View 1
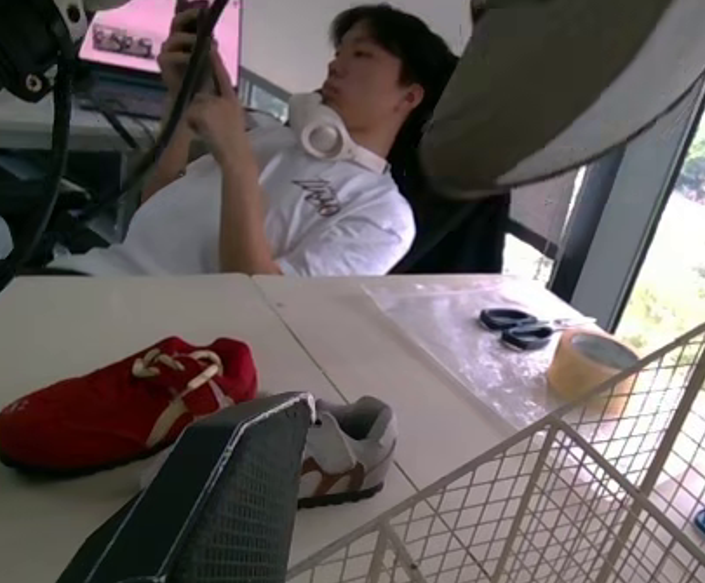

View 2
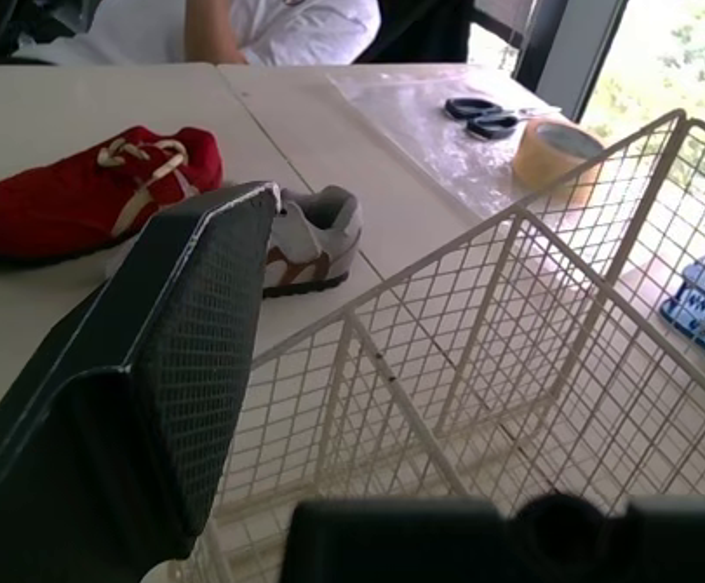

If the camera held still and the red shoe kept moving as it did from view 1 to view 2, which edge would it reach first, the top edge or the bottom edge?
The top edge.
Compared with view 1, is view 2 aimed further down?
Yes.
